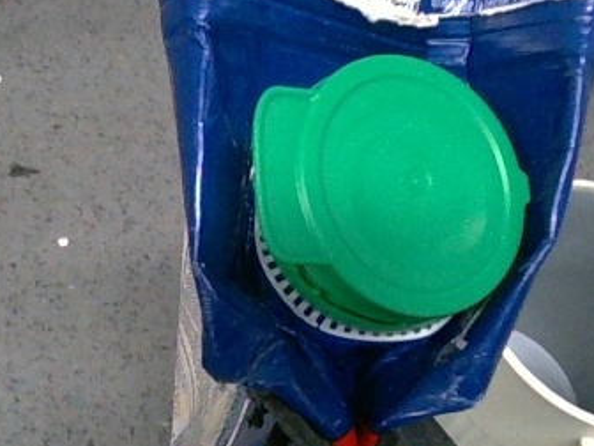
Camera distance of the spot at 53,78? ~357 millimeters.
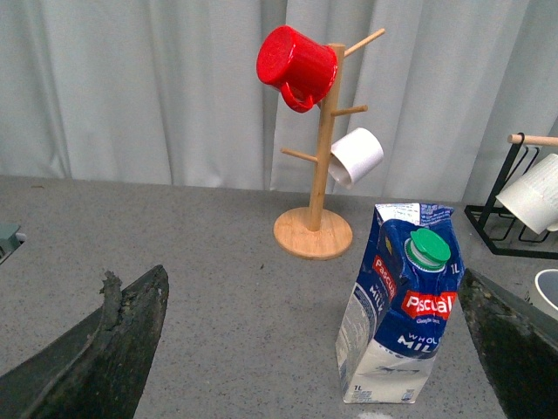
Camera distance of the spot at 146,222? ~591 millimeters.
